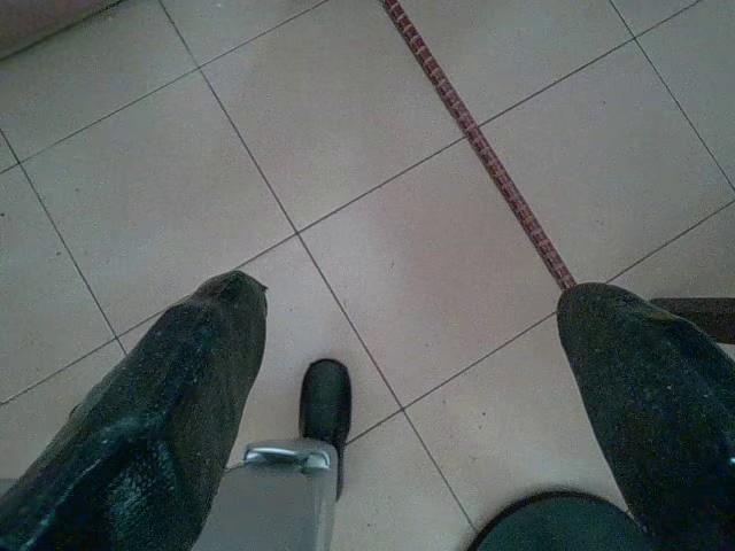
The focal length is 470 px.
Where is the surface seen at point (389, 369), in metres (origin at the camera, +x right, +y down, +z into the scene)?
(0.036, 0.149, 0.672)

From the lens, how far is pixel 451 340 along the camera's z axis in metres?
0.681

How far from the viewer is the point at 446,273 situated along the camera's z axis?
690 millimetres

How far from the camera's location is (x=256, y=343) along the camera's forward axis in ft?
0.309

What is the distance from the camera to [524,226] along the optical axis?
70.6 centimetres

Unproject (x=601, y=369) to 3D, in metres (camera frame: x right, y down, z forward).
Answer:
(0.043, 0.019, 0.083)

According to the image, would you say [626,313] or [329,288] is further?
[329,288]

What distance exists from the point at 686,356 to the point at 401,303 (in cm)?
61.7

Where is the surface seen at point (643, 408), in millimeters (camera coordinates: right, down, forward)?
(43, 22, 70)

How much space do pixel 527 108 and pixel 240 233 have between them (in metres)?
0.491

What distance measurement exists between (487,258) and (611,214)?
8.59 inches

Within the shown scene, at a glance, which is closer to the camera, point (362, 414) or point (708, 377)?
point (708, 377)

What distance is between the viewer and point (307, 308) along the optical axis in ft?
2.214

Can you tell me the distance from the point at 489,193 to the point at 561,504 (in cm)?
47.3

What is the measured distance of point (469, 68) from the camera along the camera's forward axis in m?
0.723

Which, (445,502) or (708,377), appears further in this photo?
(445,502)

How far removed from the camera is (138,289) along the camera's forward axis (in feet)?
2.178

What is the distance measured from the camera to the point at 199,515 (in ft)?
0.223

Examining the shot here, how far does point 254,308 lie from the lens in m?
0.094

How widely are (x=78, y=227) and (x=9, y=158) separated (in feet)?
0.473

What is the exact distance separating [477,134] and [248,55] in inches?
14.73
